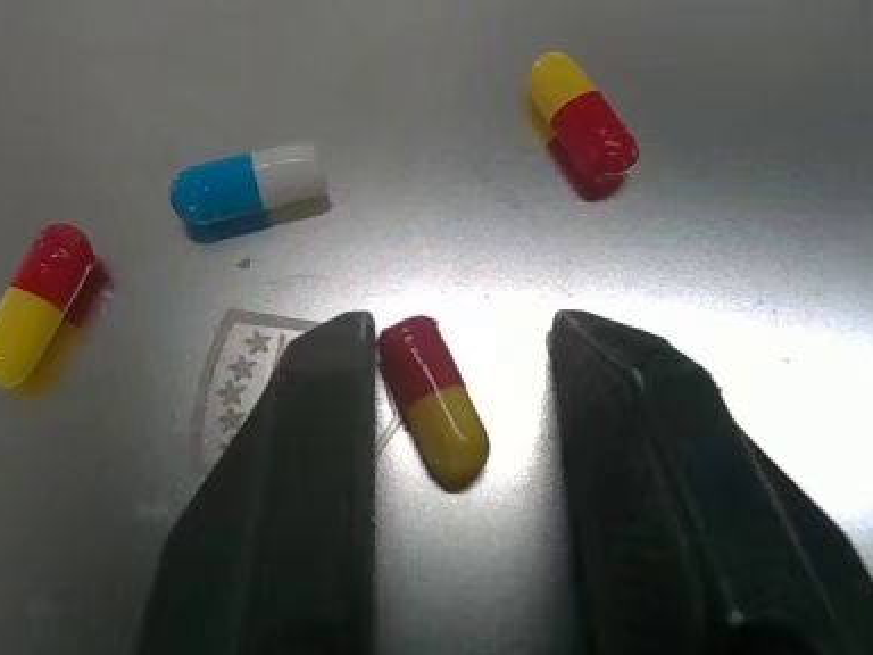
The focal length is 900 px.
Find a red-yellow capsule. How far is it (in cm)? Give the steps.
Pixel: (433, 399)
Opposite edges: (396, 323), (471, 484)
Span in the image = √((471 − 396)² + (484 − 323)²) = 178 px
Actual span ≈ 2.0 cm
Depth = focal length × actual span / span in the image = 900 × 2.0 / 178 = 10.1 cm
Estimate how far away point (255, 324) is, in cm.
11.1
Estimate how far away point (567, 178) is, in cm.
11.6
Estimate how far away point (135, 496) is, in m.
0.103
